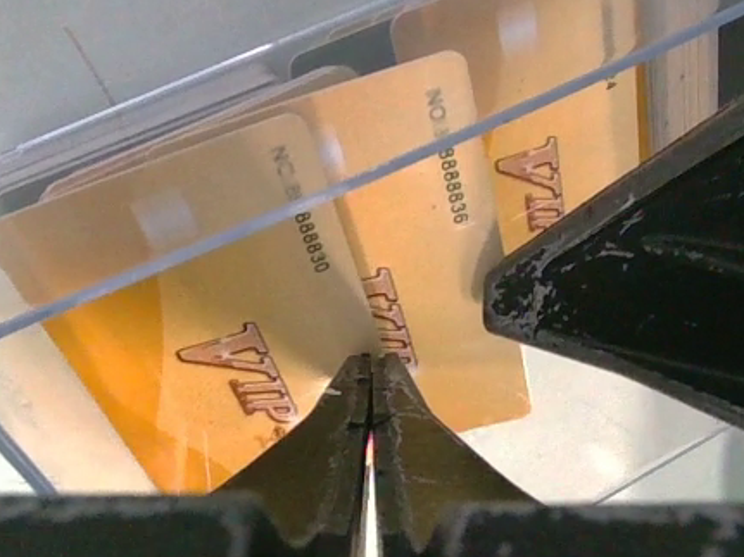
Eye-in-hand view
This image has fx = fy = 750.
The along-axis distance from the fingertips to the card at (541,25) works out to 2.1 inches.
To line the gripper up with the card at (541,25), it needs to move 1.4 inches to the right.
